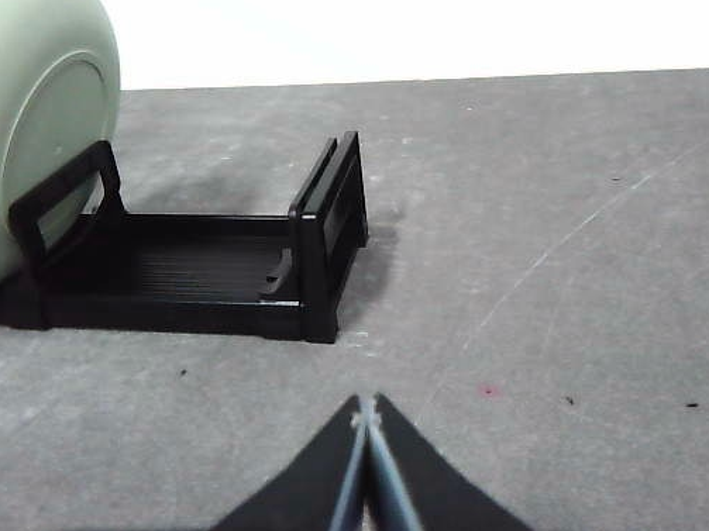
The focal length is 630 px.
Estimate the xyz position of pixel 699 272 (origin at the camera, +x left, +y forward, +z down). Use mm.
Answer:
(-201, 368, 4)

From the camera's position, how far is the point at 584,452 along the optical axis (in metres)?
0.265

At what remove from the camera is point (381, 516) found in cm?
10.5

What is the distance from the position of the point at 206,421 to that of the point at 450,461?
117 mm

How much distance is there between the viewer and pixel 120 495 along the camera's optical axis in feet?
0.883

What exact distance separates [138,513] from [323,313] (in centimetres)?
13.0

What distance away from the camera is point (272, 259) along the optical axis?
417 millimetres

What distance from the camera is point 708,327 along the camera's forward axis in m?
0.326

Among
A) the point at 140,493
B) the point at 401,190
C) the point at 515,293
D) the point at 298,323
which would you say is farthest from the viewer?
the point at 401,190

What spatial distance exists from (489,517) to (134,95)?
2.660ft

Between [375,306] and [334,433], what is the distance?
0.263 metres

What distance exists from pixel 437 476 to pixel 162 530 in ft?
0.646

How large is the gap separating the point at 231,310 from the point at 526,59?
0.528 meters

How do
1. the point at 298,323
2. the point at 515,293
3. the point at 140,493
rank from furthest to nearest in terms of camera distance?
the point at 515,293, the point at 298,323, the point at 140,493

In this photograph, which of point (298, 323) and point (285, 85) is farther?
point (285, 85)

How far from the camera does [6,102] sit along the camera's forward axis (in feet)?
1.026

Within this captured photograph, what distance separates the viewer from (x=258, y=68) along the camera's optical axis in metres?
0.787

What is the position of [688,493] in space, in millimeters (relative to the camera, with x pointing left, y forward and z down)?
(-130, 244, 89)

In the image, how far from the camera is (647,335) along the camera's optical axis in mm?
324

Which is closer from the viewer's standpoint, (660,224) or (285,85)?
(660,224)

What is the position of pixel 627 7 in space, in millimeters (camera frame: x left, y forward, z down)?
(-292, 685, -275)

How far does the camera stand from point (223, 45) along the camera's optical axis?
77.9 centimetres

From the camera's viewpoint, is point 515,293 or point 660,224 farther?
point 660,224
